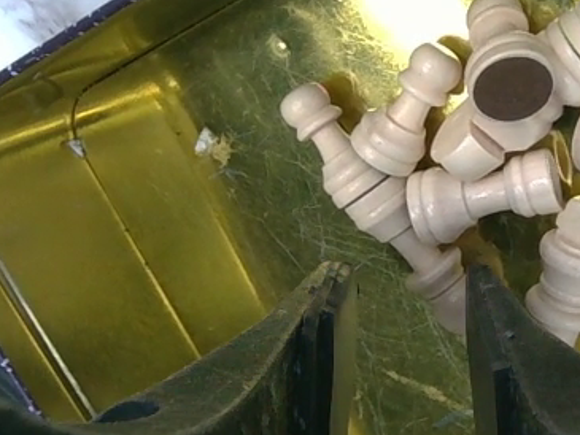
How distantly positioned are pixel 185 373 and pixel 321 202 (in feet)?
0.283

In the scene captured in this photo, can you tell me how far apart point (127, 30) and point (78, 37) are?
0.055 ft

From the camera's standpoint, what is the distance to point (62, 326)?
7.18 inches

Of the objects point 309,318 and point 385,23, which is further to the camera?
point 385,23

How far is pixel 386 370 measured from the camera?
0.184 metres

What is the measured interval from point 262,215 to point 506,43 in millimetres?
88

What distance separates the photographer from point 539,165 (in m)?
0.131

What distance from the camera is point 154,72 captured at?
0.183 meters

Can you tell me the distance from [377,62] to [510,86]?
0.043 metres

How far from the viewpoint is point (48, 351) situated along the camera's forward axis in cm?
17.9

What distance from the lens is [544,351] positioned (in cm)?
8.9

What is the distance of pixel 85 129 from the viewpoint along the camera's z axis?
7.90 inches

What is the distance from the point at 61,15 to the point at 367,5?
9.0 cm

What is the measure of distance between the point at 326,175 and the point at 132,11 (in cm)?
5.3

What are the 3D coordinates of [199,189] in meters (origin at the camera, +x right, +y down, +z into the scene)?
(-0.023, -0.008, 0.190)

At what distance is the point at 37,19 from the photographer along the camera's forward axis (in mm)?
201

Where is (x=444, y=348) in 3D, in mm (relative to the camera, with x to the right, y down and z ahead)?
(39, 33, 173)

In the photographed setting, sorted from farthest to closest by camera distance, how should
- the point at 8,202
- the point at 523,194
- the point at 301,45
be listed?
the point at 8,202, the point at 301,45, the point at 523,194

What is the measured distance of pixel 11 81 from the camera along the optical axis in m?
0.139

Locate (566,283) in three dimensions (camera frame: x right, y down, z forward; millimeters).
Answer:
(57, 14, 136)

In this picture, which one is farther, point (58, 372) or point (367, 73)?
point (58, 372)

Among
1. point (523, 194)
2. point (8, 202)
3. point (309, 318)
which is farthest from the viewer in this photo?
point (8, 202)

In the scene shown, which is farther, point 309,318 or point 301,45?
point 301,45
